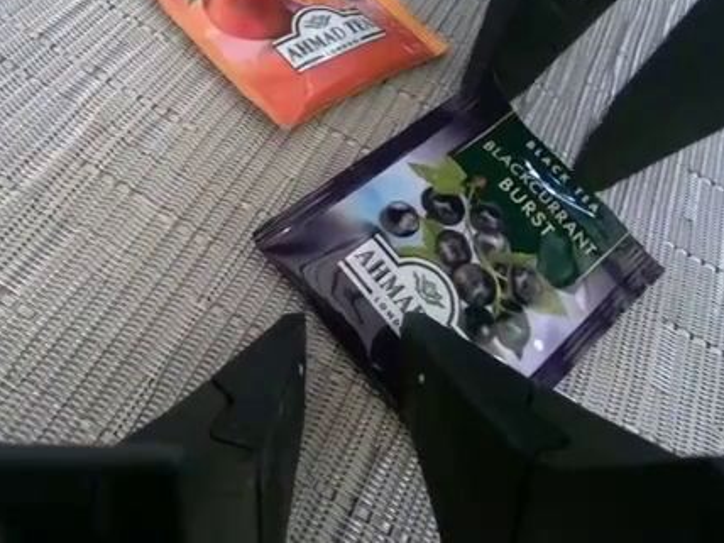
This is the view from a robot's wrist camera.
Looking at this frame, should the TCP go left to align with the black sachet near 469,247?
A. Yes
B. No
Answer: B
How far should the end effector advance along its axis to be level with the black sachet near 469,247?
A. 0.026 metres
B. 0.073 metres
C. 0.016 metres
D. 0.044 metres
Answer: A
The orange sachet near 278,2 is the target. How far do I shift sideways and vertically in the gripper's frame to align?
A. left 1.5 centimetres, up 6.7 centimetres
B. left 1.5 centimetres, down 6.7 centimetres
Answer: A
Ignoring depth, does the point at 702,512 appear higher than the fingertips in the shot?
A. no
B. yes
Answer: A
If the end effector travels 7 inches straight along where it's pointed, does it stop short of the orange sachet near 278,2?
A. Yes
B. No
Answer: B
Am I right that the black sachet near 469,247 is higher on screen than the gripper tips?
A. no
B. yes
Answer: B
